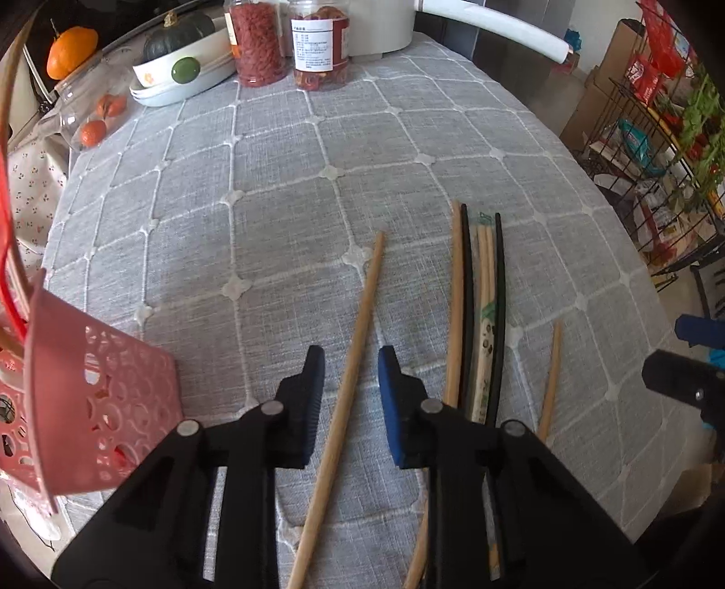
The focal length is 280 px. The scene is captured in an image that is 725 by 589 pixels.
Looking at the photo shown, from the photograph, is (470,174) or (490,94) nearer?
(470,174)

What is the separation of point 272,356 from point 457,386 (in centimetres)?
9.4

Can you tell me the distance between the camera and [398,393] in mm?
87

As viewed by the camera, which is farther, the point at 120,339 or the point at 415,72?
the point at 415,72

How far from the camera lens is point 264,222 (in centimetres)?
16.7

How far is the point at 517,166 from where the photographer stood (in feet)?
0.627

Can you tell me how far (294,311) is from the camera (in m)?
0.144

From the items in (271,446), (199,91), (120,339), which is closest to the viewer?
(271,446)

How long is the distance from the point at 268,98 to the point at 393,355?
10.48 inches

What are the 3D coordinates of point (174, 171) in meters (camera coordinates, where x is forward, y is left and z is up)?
(0.188, 0.149, 0.097)

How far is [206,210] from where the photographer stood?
171mm

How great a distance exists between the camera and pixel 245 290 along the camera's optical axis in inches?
5.85

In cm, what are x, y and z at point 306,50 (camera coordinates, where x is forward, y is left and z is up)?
(18.6, 4.0, 21.5)

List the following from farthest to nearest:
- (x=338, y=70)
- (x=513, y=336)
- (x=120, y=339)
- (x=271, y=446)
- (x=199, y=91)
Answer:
(x=199, y=91)
(x=338, y=70)
(x=513, y=336)
(x=120, y=339)
(x=271, y=446)

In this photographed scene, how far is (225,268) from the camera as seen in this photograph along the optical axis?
6.07 inches

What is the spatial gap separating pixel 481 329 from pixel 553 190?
6.12 inches

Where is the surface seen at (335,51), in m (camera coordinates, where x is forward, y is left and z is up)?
(0.191, 0.014, 0.216)

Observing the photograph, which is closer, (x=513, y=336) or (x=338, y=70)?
(x=513, y=336)

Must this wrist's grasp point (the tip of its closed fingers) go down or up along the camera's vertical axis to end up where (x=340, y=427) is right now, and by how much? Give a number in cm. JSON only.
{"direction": "down", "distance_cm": 3.2}

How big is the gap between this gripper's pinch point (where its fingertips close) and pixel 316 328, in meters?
0.024

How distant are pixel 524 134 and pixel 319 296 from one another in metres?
0.256

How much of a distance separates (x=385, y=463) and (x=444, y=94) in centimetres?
32.2

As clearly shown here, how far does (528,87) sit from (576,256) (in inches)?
36.60

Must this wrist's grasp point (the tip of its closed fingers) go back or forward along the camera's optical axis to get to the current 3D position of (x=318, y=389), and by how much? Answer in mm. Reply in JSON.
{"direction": "back", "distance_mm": 34}

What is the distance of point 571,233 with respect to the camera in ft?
0.539

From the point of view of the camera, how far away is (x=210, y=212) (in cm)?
17.0

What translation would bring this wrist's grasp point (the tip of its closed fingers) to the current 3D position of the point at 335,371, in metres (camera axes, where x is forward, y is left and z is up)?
(0.002, 0.007, -0.008)
